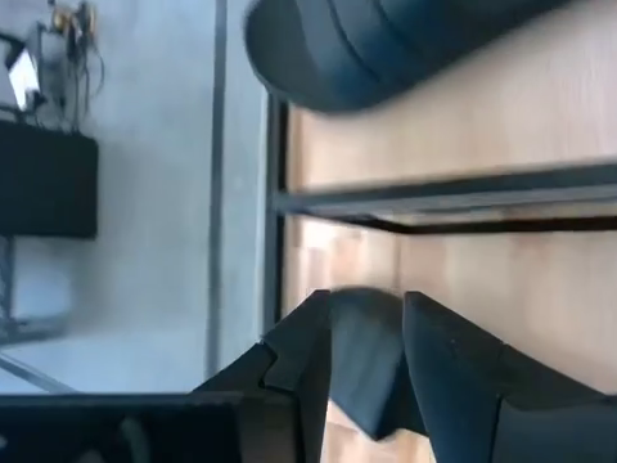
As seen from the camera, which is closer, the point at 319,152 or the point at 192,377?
the point at 319,152

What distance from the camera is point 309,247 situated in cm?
46.4

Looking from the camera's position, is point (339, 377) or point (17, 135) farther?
point (17, 135)

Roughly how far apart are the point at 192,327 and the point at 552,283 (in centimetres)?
179.6

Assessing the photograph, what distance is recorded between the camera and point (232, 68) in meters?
1.88

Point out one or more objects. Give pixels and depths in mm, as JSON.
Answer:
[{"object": "black slide", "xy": [364, 354], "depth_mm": 352}]

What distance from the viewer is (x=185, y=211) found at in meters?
2.00

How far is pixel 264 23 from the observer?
0.28m

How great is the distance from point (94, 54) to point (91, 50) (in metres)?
0.05

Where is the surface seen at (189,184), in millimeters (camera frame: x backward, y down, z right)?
(-1999, -221, -559)

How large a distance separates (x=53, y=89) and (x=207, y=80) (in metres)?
1.63

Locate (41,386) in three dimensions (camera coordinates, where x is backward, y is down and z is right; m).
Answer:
(-2.763, 1.007, -1.730)

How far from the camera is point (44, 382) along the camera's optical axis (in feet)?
9.00

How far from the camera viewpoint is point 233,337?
5.716ft

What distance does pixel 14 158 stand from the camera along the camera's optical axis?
86.02 inches

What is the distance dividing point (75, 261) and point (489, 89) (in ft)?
9.15

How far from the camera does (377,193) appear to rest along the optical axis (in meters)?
0.22

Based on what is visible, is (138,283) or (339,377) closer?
(339,377)
